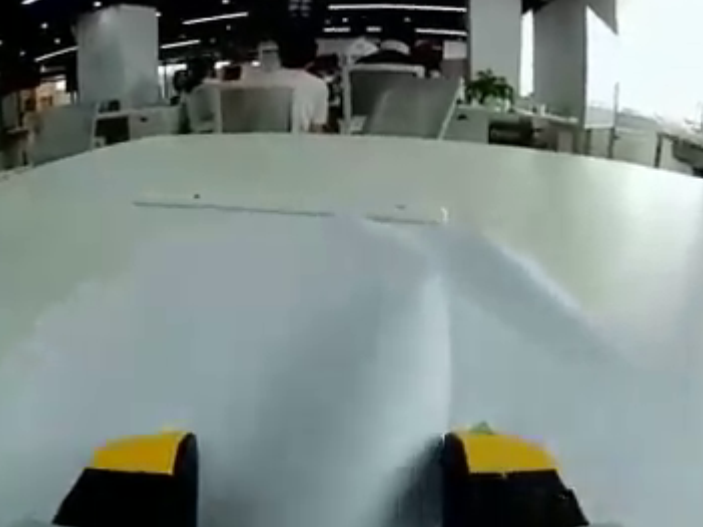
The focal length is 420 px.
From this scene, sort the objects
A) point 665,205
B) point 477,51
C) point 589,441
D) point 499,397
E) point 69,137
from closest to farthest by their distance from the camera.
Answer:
point 589,441, point 499,397, point 665,205, point 69,137, point 477,51

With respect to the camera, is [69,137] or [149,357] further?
[69,137]

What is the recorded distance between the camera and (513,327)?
191 millimetres

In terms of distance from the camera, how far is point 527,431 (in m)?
0.129

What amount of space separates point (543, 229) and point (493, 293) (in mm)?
143

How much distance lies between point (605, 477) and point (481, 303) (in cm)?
12.1

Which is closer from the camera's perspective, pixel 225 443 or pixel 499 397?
pixel 225 443

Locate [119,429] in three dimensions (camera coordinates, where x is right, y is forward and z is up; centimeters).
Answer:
(-7.9, 12.1, -5.8)

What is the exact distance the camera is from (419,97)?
3.530 feet

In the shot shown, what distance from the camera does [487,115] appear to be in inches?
112.22

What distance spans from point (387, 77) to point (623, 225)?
2.017 meters

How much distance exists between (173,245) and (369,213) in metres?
0.164

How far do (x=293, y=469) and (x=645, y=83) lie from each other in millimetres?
4197

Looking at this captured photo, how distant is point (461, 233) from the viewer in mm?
317

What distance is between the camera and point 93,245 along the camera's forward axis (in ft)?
0.921

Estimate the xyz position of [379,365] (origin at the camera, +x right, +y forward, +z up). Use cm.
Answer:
(1.2, 16.6, -4.1)

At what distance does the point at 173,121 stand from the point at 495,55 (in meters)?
4.167

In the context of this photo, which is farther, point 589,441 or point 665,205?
point 665,205

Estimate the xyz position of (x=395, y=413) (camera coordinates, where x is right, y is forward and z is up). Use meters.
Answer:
(0.016, 0.140, -0.052)

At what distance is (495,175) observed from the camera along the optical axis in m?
0.540

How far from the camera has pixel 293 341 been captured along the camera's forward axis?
18.1 cm

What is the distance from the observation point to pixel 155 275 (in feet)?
0.774

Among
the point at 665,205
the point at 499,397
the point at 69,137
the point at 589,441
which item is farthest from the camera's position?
the point at 69,137
